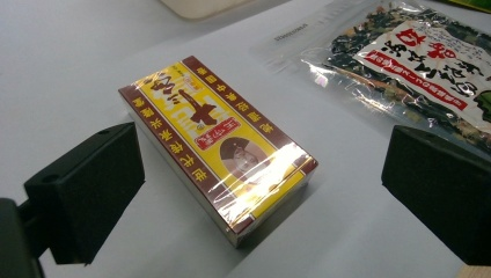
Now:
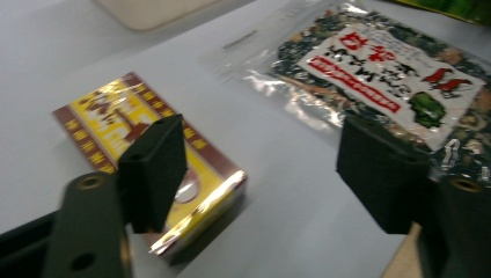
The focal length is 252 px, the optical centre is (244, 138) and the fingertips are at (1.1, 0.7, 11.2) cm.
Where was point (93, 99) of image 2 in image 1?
[157, 79]
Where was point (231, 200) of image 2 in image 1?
[298, 187]
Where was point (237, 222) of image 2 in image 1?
[301, 210]
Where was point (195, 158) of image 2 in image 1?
[263, 141]
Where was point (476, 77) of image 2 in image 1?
out of view
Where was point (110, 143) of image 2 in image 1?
[178, 121]
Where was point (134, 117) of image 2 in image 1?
[199, 98]
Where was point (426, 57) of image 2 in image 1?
[488, 56]
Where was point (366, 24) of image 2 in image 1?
[421, 22]
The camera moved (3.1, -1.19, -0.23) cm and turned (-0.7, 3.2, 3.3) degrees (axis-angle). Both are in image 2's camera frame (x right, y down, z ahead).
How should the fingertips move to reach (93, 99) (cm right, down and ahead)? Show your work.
In image 1: (157, 79)
Lens distortion: small
With the camera's turn undone = (157, 79) rotated by (0.7, -3.2, -3.3) degrees = (137, 80)
Parallax in x = 137 - 93 = 44 px
Pixels from centre = 137 - 244 = -107 px
Depth = (focal length × move right - pixels from centre × move ahead) / parallax = (252 × 3.1 - (-107) × (-0.23)) / 44 = (781.2 - 24.61) / 44 = 756.59 / 44 = 17.2 cm
Right of the camera = (x - centre x) × depth / focal length = (93 - 244) × 17.2 / 252 = -10.3 cm
Down from the camera = (y - centre y) × depth / focal length = (99 - 138) × 17.2 / 252 = -2.7 cm
Offset = (right, down, depth) - fingertips = (-10.3, -2.7, 17.2) - (1.1, 0.7, 11.2) = (-11.4, -3.4, 6.0) cm
Between the fingers? no
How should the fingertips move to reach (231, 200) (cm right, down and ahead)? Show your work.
In image 1: (298, 187)
Lens distortion: small
With the camera's turn undone = (298, 187) rotated by (0.7, -3.2, -3.3) degrees = (286, 181)
Parallax in x = 286 - 231 = 55 px
Pixels from centre = 286 - 244 = 42 px
Depth = (focal length × move right - pixels from centre × move ahead) / parallax = (252 × 3.1 - 42 × (-0.23)) / 55 = (781.2 - (-9.66)) / 55 = 790.86 / 55 = 14.4 cm
Right of the camera = (x - centre x) × depth / focal length = (231 - 244) × 14.4 / 252 = -0.7 cm
Down from the camera = (y - centre y) × depth / focal length = (200 - 138) × 14.4 / 252 = 3.5 cm
Offset = (right, down, depth) - fingertips = (-0.7, 3.5, 14.4) - (1.1, 0.7, 11.2) = (-1.8, 2.8, 3.2) cm
Between the fingers? no
